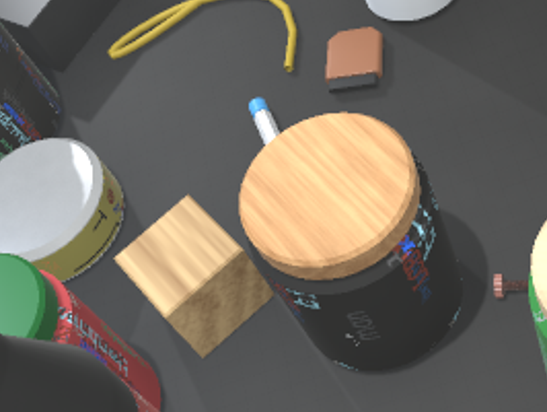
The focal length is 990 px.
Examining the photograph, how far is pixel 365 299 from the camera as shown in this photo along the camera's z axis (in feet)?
1.370

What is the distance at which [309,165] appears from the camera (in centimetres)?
42.7

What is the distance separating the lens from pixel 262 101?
590 millimetres

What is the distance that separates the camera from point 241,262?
19.36 inches

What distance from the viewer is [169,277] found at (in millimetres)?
491
